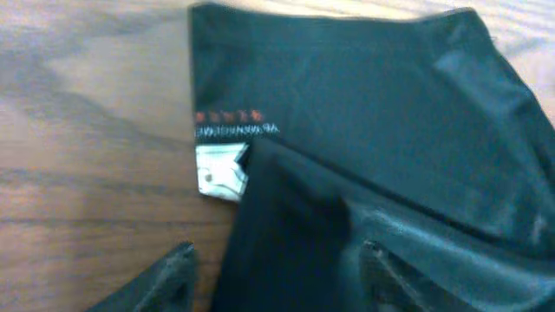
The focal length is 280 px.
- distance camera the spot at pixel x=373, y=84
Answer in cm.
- Approx. 14.2 cm.
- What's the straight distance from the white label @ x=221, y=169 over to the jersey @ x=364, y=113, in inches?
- Approx. 2.9 in.
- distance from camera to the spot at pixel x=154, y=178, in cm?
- Approx. 10.7 cm.
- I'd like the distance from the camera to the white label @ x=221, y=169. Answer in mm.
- Approx. 110 mm.
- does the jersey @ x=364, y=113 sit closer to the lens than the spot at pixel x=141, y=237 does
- No.
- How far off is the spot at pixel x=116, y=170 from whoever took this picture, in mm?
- Approx. 104 mm.
